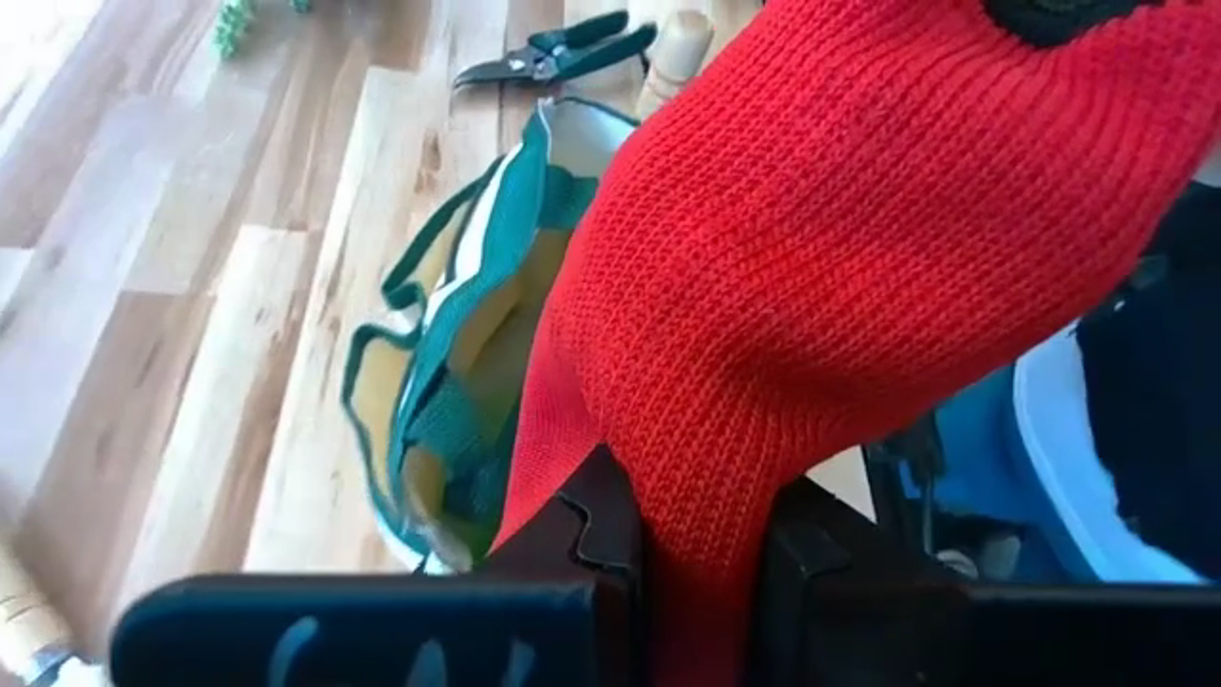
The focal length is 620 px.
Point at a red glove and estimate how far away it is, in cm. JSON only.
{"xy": [838, 249], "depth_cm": 6.4}
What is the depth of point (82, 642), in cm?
24.0
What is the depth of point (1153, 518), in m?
0.496
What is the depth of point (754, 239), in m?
0.065
